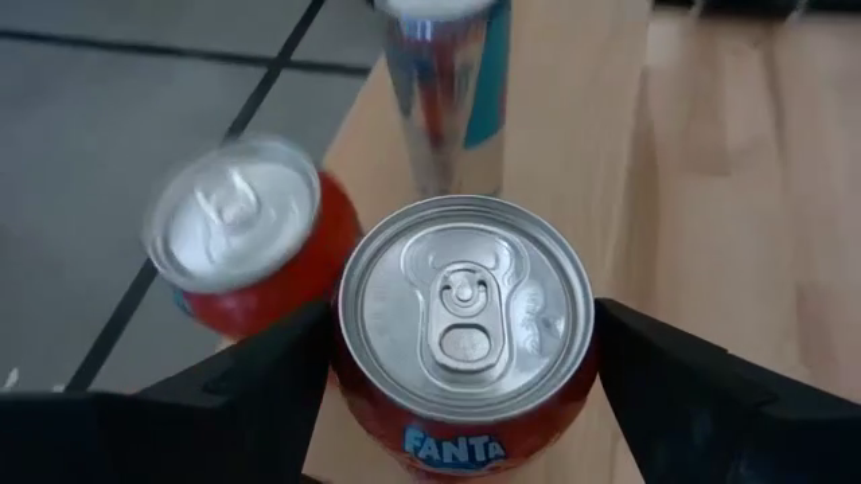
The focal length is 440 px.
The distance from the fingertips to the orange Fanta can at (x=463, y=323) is 2 centimetres.
